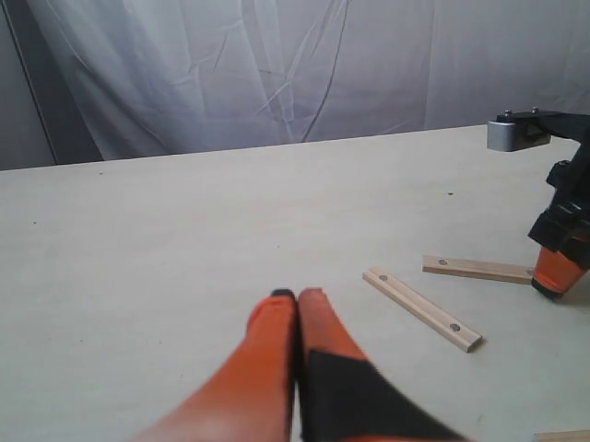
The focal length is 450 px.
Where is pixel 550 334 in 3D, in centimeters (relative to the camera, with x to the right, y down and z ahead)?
(20.2, 10.5, 35.9)

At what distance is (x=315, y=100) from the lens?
81.6 centimetres

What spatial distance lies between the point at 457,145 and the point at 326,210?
0.267 m

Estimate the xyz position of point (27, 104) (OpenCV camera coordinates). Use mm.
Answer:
(-541, -195, 932)

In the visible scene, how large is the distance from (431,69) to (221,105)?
378 mm

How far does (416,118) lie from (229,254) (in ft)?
1.761

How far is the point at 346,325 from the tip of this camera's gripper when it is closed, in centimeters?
26.6

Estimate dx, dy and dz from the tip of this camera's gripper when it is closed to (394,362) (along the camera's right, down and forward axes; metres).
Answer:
(0.073, 0.089, 0.221)

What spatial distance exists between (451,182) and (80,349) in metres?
0.448

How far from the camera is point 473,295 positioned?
15.76 inches

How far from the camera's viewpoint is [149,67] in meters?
0.802

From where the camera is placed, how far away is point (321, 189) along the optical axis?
0.573m

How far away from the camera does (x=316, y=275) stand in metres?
0.427

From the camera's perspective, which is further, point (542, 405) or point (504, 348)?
point (504, 348)

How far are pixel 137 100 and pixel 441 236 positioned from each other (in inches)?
24.82

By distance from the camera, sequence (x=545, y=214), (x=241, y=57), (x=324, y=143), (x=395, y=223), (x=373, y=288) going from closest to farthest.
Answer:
(x=545, y=214) < (x=373, y=288) < (x=395, y=223) < (x=324, y=143) < (x=241, y=57)

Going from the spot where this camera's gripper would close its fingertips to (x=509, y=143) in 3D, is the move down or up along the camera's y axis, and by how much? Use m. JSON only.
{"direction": "up", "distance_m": 0.075}

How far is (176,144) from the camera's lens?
890mm

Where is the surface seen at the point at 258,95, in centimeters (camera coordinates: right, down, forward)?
(-6.2, -18.7, 80.5)

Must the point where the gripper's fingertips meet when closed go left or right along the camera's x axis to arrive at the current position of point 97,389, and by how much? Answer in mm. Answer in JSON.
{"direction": "left", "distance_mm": 144}

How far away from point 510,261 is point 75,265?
0.427m

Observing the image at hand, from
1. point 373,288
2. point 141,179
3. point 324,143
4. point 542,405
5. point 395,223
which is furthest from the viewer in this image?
point 324,143

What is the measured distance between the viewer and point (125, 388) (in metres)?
0.332

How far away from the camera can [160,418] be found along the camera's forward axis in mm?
310

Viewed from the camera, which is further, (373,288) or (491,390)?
(373,288)

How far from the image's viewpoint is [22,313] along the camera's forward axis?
0.403 m
